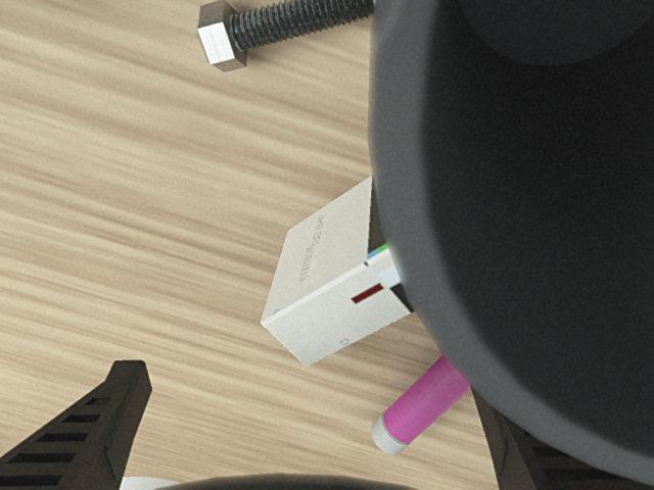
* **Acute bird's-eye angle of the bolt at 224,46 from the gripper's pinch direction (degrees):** 13
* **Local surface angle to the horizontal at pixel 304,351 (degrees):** 0
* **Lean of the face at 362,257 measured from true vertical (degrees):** 1
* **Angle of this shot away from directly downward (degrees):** 33
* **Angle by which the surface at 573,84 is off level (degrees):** 83
